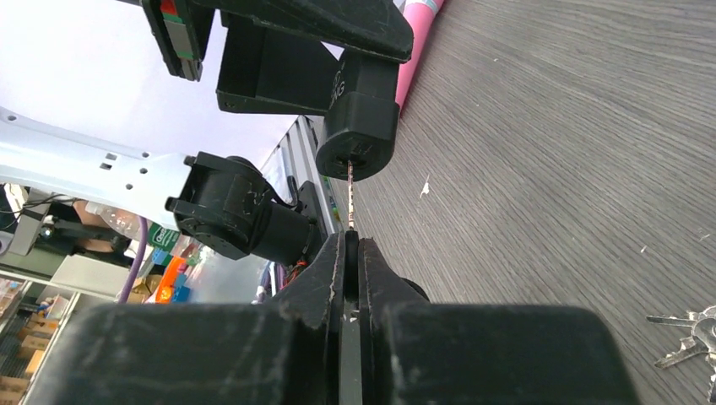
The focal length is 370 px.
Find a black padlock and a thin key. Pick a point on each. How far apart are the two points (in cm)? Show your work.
Black padlock: pixel (356, 139), depth ≈ 13.5 cm
Thin key: pixel (694, 348), depth ≈ 14.7 cm
Gap in the image plane ≈ 16.0 cm
Depth gap = 14.7 - 13.5 = 1.2 cm
Total distance = √(gap in the image plane² + depth gap²) = √(16.0² + 1.2²) = 16.0 cm
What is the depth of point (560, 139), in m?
0.235
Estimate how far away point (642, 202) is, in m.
0.184
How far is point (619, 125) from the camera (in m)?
0.210
